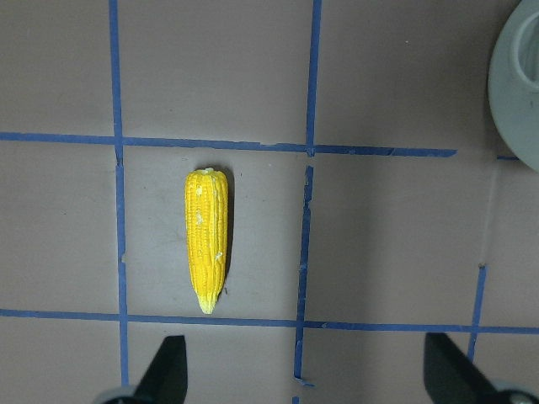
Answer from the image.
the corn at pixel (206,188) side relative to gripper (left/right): left
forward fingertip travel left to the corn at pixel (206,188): 0.293 m
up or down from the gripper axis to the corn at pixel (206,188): up
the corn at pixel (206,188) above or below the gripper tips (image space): above
